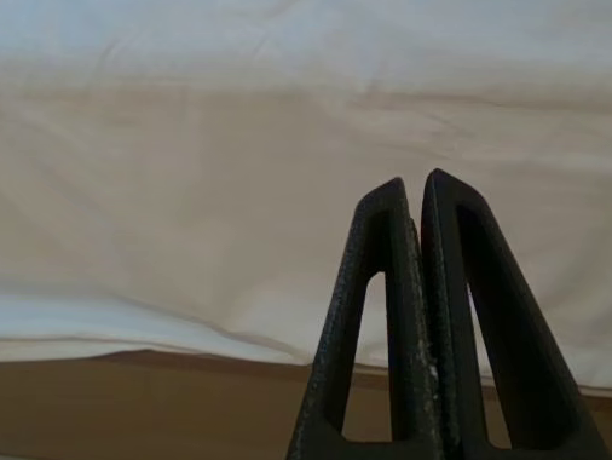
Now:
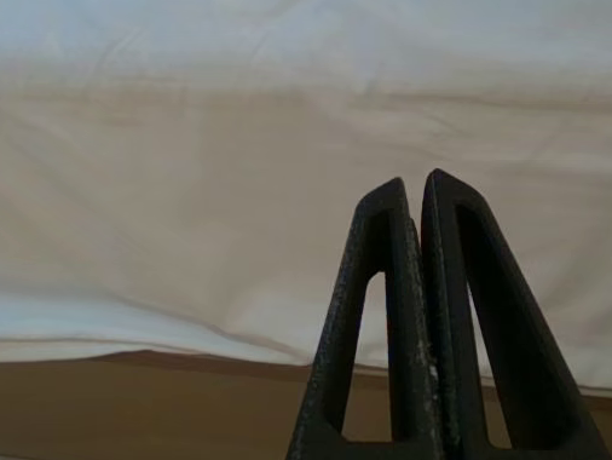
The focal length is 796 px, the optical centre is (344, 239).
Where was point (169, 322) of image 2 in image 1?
[170, 321]
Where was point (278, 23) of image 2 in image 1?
[280, 22]
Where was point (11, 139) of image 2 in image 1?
[12, 138]
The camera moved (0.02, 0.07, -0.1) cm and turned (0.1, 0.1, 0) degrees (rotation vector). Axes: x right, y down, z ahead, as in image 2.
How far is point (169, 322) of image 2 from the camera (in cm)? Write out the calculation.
Same point in image 1: (170, 321)
Lens distortion: small
With the camera's turn undone = (170, 321) rotated by (-0.1, -0.1, 0) degrees = (169, 322)
Shift in x = 169 - 169 = 0 px, too small to triangulate
Depth by eye: about 60.7 cm
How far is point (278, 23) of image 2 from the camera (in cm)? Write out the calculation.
Same point in image 1: (280, 22)
Lens distortion: small
With the camera's turn undone = (280, 22) rotated by (-0.1, -0.1, 0) degrees = (279, 23)
Shift in x = 279 - 278 = 1 px, too small to triangulate
Depth by eye: about 50.9 cm
